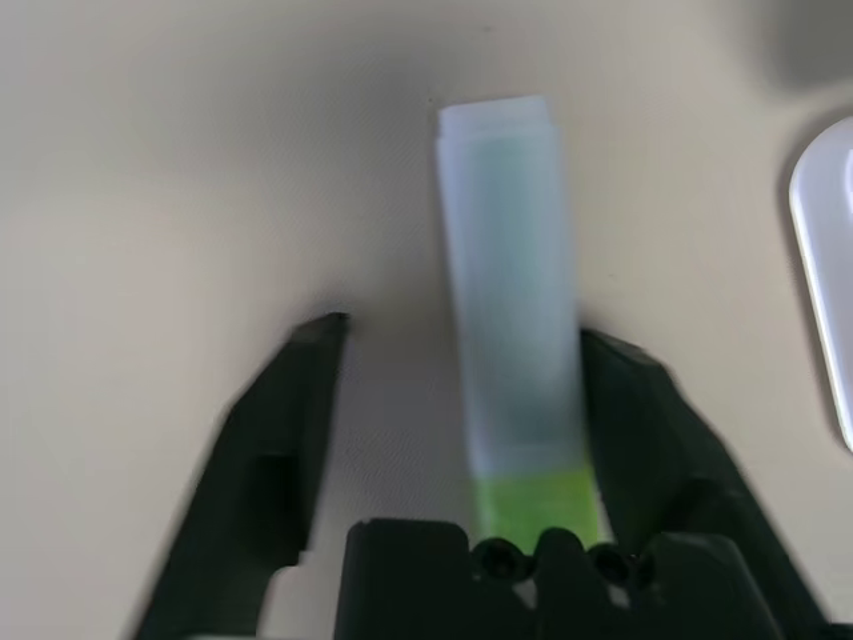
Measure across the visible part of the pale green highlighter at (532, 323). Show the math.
True size ≈ 2.4 cm
Endpoints: (458, 331), (576, 319)
Size in pixels = √((576 − 458)² + (331 − 319)²) = 119 px
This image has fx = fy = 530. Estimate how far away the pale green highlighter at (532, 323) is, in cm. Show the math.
Depth = focal length × true size ÷ size in pixels = 530 × 2.4 ÷ 119 = 10.7 cm
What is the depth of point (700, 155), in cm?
10.6
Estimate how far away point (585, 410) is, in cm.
10.7
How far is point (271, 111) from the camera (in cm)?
10.5
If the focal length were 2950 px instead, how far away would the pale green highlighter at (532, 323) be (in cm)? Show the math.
Depth = focal length × true size ÷ size in pixels = 2950 × 2.4 ÷ 119 = 59.5 cm
